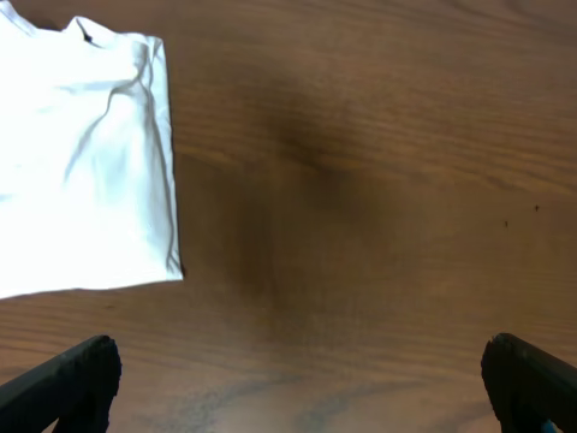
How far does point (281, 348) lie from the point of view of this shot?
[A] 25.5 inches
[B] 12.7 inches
B
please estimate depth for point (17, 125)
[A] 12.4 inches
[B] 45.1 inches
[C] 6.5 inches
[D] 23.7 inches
A
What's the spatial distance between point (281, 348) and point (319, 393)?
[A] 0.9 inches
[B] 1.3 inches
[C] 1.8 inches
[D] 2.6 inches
C
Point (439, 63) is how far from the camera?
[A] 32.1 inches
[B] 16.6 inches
B
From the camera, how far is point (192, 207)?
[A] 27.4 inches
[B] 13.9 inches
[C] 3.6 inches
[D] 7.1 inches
B
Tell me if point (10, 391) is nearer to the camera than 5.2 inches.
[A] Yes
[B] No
A
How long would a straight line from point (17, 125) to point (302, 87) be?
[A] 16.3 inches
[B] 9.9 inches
B
